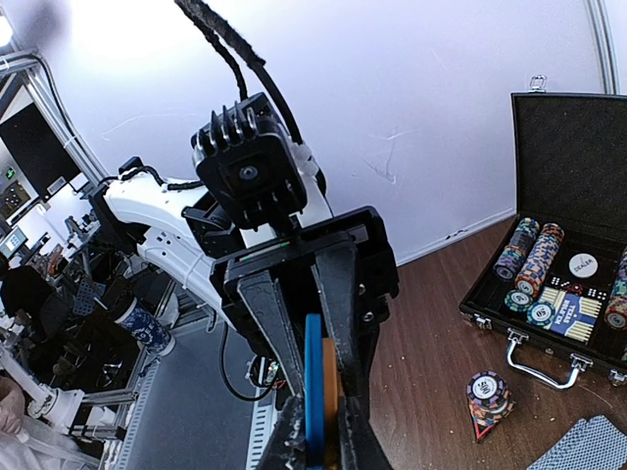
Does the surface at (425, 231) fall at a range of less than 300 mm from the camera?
Nope
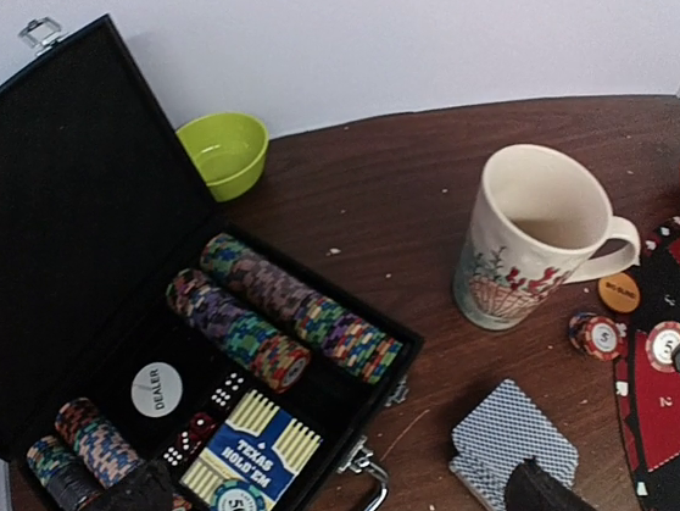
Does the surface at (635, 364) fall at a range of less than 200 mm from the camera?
Nope
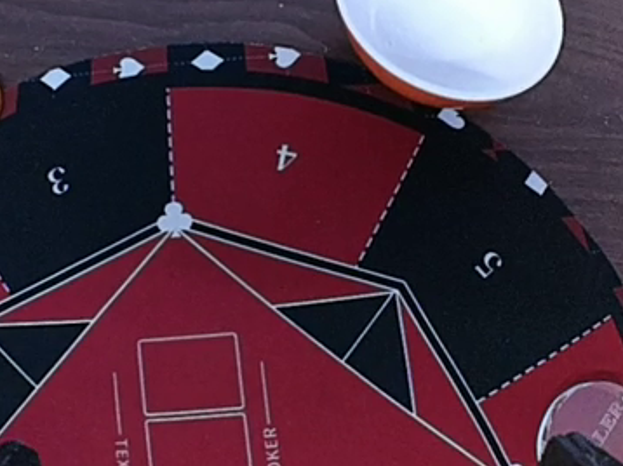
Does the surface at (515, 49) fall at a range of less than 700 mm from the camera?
Yep
